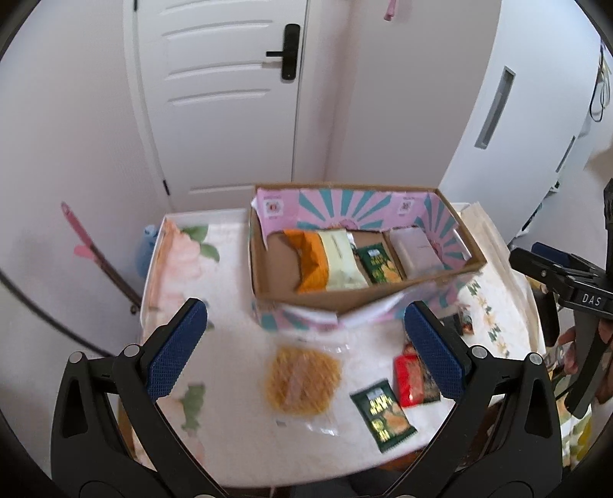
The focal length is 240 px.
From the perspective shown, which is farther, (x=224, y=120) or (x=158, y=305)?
(x=224, y=120)

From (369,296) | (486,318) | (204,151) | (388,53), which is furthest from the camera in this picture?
(204,151)

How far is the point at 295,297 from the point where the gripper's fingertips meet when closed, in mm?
87

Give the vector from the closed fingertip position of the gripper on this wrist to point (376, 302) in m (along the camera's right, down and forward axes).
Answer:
(0.075, 0.039, 0.109)

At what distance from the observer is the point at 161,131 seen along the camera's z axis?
925 millimetres

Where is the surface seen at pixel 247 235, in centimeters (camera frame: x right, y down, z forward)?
(-9.7, 0.4, 38.1)

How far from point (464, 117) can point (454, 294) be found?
325 millimetres

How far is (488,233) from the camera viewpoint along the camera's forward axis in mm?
402

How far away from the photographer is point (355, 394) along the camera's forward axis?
234 millimetres

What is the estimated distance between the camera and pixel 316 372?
23.3 cm

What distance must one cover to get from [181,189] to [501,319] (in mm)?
1480

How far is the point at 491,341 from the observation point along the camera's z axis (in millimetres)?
278

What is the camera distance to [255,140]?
1.100m

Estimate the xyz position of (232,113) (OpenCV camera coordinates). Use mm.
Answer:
(-348, -558, 966)

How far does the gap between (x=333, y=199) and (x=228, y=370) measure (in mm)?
280

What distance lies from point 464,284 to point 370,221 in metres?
0.188

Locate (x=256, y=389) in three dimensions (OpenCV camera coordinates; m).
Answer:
(-0.059, 0.185, 0.231)

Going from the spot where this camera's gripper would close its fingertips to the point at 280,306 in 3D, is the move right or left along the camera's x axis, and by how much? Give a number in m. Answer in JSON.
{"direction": "left", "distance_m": 0.025}

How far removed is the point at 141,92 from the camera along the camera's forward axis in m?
0.740

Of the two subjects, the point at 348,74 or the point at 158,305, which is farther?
the point at 348,74

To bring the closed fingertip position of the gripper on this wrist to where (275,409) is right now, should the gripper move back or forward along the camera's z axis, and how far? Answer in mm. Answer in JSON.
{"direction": "forward", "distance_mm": 74}

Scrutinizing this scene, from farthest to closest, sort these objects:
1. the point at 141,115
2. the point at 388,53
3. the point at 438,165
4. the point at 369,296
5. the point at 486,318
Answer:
the point at 141,115, the point at 388,53, the point at 438,165, the point at 486,318, the point at 369,296

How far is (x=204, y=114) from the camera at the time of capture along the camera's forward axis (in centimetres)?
93.1

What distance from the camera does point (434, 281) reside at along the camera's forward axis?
0.245m

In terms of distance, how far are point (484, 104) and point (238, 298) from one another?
1.785ft

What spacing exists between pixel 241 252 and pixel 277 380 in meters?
0.206
